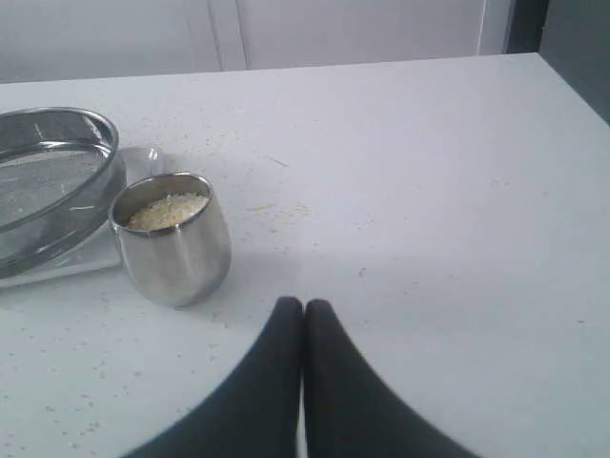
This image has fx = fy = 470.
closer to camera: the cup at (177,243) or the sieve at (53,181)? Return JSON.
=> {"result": "cup"}
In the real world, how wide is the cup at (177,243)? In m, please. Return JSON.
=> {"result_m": 0.071}
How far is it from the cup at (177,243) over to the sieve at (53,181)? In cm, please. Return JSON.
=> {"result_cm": 26.3}
